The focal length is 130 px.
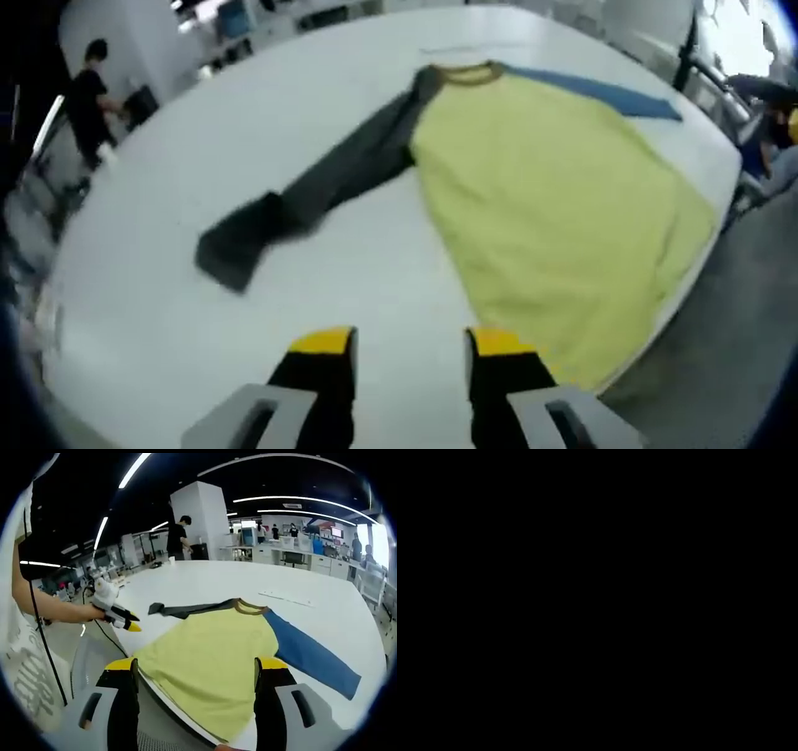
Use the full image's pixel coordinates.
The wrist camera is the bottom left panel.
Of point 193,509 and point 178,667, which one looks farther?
point 193,509

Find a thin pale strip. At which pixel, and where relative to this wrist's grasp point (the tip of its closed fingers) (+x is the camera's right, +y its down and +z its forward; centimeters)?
[286, 598], offset (40.0, -7.2, 36.2)

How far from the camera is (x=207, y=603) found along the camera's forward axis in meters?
0.581

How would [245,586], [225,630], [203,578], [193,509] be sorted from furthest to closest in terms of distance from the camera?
[193,509]
[203,578]
[245,586]
[225,630]

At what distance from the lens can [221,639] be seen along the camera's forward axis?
0.365m

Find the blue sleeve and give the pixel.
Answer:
[310, 655]

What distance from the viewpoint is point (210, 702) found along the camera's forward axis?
20.6 cm

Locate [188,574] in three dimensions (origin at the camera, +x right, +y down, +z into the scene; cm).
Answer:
(-5.6, -22.8, 105.8)

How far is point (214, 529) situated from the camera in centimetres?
282.2

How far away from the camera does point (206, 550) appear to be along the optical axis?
9.368 ft

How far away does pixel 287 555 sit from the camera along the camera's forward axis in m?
2.440

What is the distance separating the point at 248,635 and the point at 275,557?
256.6 centimetres

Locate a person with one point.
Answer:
(178, 537)

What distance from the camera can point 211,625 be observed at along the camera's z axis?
42.5 cm

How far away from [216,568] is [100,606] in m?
0.939

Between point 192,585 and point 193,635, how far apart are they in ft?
1.551

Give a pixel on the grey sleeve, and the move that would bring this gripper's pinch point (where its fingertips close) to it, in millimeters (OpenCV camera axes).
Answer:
(185,611), offset (-52, -17, 411)

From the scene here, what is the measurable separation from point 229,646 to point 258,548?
2.330 metres

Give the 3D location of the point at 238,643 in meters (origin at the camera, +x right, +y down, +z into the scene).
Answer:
(0.119, 0.114, 0.340)

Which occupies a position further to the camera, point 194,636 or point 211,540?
point 211,540

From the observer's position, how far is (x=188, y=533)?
303.8cm
